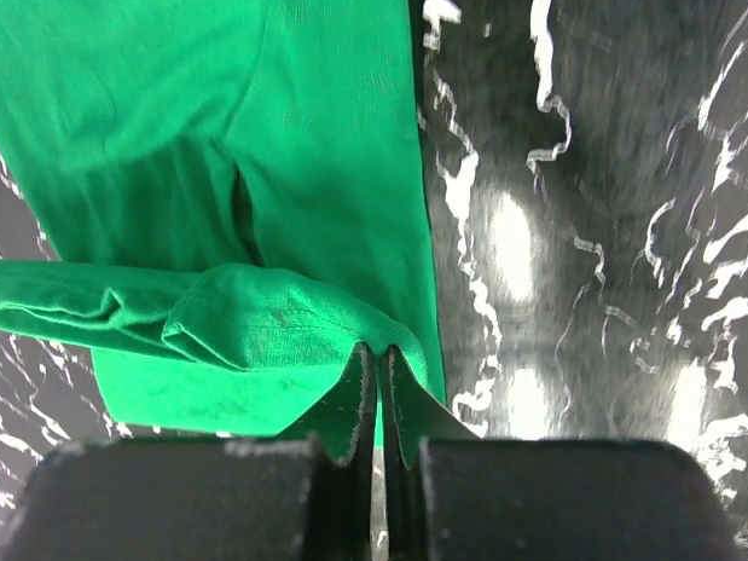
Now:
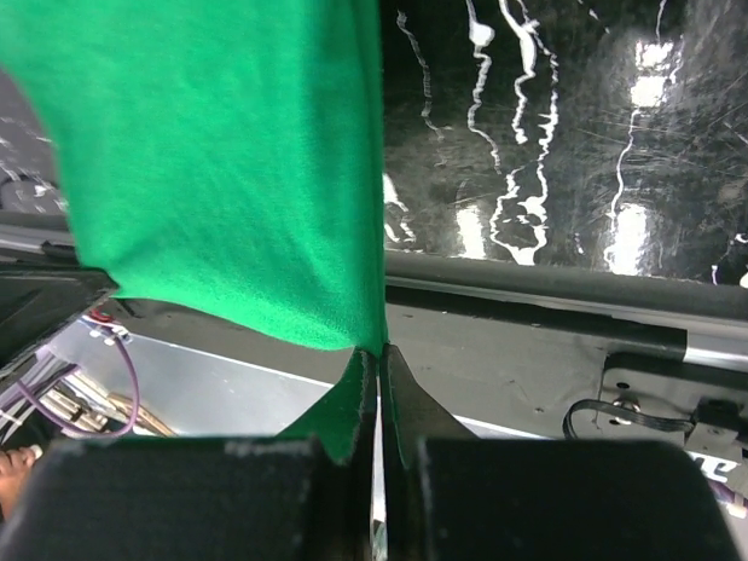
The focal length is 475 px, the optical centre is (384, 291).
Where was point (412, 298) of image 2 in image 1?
out of view
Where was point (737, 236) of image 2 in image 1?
out of view
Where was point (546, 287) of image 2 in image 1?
out of view
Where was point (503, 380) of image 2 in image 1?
out of view
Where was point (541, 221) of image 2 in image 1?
out of view
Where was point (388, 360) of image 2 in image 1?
on the gripper
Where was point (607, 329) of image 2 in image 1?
out of view
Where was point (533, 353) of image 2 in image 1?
out of view
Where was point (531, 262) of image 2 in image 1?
out of view
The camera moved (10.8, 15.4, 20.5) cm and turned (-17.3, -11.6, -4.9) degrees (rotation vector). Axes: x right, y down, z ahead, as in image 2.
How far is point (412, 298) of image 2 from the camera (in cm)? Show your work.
In image 1: out of view, so can't triangulate
Depth ≈ 27.0 cm
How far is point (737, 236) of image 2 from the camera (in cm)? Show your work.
In image 1: out of view, so can't triangulate
Depth ≈ 16.6 cm
